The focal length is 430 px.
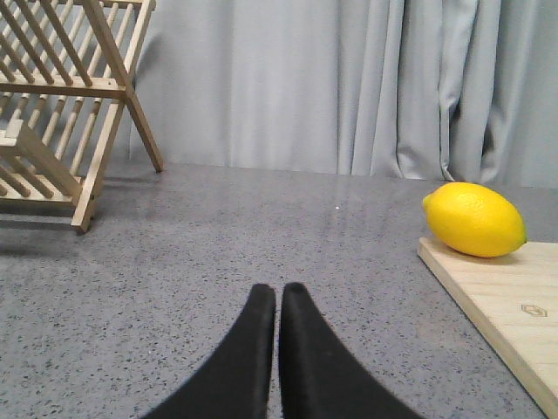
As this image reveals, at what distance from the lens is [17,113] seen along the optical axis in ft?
1.747

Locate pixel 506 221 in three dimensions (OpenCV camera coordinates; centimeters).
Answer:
(19.8, 2.6, 37.8)

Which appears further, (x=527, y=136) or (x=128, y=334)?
(x=527, y=136)

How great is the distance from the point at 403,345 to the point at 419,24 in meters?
0.558

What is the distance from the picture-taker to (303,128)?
0.755 metres

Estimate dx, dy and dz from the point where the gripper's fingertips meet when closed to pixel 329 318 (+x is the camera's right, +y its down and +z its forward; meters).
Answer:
(0.037, 0.061, 0.206)

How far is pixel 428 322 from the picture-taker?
32.5cm

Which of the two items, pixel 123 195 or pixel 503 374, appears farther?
pixel 123 195

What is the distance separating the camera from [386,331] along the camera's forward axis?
1.018 feet

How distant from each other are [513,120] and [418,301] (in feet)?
1.709

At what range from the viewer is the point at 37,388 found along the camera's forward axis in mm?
239

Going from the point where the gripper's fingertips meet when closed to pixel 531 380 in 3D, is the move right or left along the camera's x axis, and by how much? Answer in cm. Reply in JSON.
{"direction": "right", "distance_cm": 14.8}

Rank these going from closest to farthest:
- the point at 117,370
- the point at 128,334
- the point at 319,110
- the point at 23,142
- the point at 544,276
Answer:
the point at 117,370 → the point at 128,334 → the point at 23,142 → the point at 544,276 → the point at 319,110

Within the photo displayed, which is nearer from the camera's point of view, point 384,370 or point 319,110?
point 384,370

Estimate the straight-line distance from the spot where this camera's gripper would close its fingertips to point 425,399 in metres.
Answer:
0.179

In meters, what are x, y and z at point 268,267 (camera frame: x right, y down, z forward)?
(-0.010, 0.070, 0.397)

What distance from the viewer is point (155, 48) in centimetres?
71.2

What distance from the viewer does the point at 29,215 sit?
19.19 inches

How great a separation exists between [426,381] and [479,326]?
0.078 metres

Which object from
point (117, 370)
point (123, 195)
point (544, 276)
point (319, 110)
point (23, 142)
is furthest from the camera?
point (319, 110)

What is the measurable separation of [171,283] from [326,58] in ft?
1.641

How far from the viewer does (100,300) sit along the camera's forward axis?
0.327m

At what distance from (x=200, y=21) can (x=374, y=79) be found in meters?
0.301

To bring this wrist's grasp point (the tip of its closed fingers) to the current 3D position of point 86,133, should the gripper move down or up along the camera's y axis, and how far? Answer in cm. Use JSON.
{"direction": "up", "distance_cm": 10.2}

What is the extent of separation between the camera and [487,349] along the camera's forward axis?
0.978 feet

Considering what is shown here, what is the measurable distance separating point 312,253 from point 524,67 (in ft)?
1.737

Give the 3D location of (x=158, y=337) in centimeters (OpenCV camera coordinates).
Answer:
(-8.1, 9.7, 28.8)
